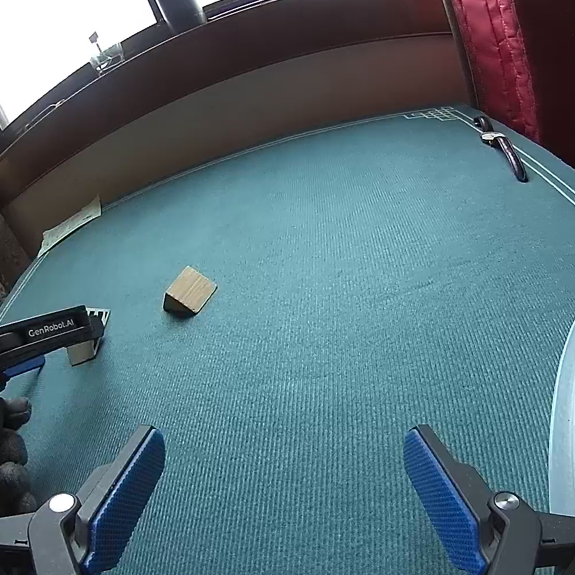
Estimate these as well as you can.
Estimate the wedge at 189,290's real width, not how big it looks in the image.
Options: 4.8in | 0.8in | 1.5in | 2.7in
1.5in
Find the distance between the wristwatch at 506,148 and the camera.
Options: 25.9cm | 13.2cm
25.9cm
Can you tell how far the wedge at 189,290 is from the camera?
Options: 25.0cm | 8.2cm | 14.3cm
25.0cm
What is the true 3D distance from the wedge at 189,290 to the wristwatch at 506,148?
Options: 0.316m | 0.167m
0.316m
